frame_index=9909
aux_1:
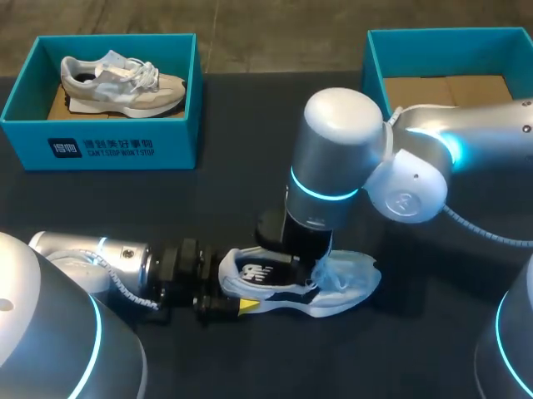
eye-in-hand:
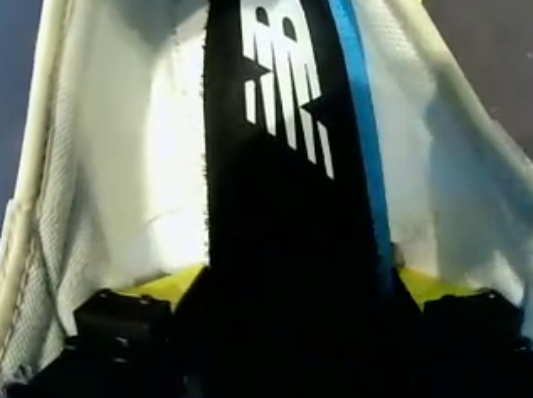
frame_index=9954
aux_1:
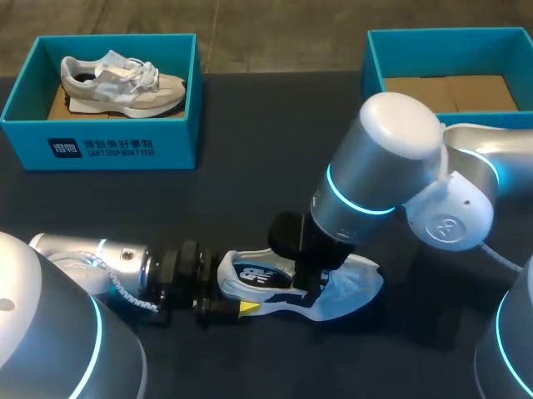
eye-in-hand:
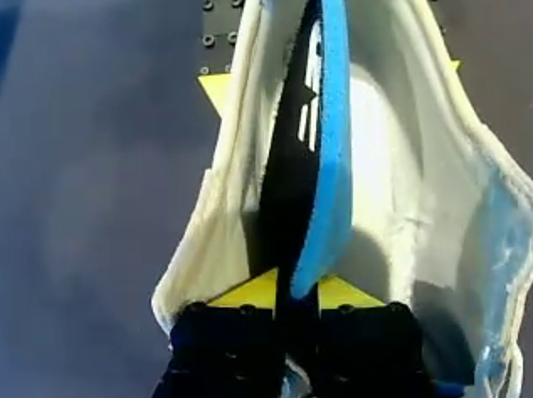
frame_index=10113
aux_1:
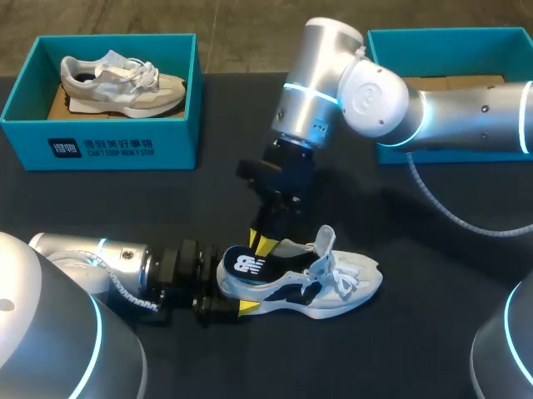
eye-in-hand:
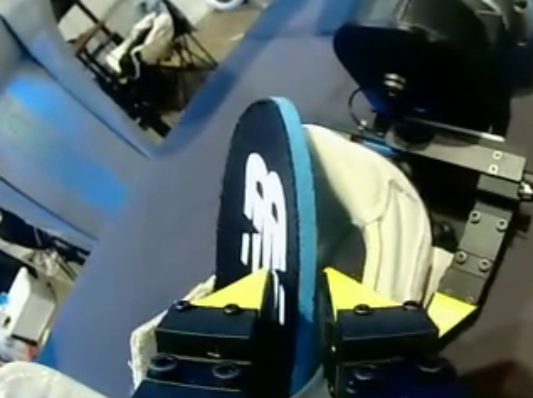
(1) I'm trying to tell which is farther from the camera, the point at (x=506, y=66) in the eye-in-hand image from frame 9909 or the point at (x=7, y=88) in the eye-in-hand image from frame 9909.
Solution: The point at (x=7, y=88) in the eye-in-hand image from frame 9909.
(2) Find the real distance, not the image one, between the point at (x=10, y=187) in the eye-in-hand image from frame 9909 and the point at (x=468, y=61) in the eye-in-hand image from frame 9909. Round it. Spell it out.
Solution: Twenty-four centimetres.
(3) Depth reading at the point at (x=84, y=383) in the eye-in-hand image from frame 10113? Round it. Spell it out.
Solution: Thirty-one centimetres.
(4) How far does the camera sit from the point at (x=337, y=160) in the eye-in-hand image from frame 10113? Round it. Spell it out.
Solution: Twelve centimetres.
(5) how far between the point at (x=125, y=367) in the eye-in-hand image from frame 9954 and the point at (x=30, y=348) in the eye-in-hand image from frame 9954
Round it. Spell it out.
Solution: Eight centimetres.
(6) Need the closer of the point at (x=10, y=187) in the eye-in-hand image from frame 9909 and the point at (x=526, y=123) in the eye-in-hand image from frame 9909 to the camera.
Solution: The point at (x=526, y=123) in the eye-in-hand image from frame 9909.
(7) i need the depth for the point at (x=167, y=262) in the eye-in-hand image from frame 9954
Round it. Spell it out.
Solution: Nineteen centimetres.
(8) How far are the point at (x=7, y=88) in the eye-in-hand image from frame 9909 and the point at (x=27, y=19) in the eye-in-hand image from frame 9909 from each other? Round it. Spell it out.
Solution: Four centimetres.
